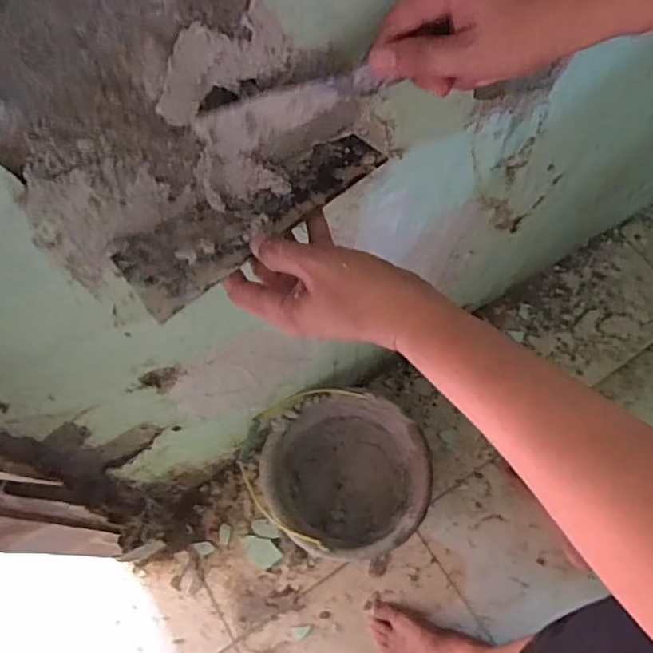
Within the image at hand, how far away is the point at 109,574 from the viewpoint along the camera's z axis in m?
1.154

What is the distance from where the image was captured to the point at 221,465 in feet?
3.692

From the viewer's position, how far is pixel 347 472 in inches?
45.23

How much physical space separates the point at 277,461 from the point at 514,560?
0.506 metres

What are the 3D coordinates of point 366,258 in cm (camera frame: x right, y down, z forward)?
(2.5, -4.3, 35.3)

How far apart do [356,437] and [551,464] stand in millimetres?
879

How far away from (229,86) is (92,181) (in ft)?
0.354

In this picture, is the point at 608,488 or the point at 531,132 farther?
the point at 531,132

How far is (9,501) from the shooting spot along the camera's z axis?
56.4 cm

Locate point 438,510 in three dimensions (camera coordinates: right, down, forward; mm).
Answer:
(227, 373, 1142)

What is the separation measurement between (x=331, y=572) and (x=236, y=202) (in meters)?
0.900

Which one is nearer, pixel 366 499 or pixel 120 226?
pixel 120 226

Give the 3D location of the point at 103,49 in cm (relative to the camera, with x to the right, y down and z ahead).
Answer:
(-11.9, -14.8, 30.1)

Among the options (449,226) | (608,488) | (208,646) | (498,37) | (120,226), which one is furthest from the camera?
(208,646)

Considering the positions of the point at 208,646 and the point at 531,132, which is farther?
the point at 208,646

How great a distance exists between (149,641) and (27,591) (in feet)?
1.306

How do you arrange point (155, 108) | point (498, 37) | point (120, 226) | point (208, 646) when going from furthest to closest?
point (208, 646) > point (120, 226) > point (155, 108) > point (498, 37)

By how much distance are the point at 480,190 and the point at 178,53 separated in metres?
0.481

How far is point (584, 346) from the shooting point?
1268 mm

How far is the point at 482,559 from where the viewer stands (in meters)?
1.097

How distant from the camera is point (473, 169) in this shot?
2.177 ft

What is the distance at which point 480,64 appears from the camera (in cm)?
32.7

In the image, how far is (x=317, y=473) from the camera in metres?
1.135
